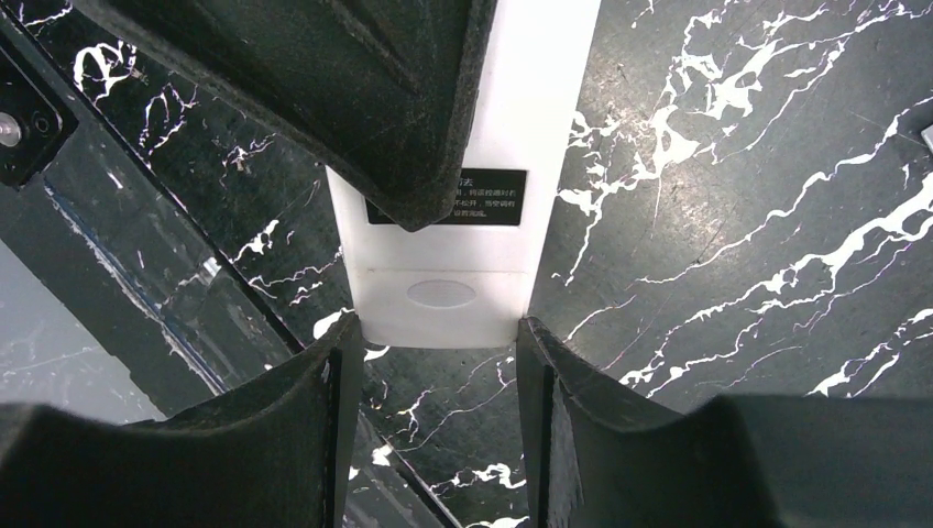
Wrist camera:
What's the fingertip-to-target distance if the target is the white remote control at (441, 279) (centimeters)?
About 2.3 centimeters straight-line.
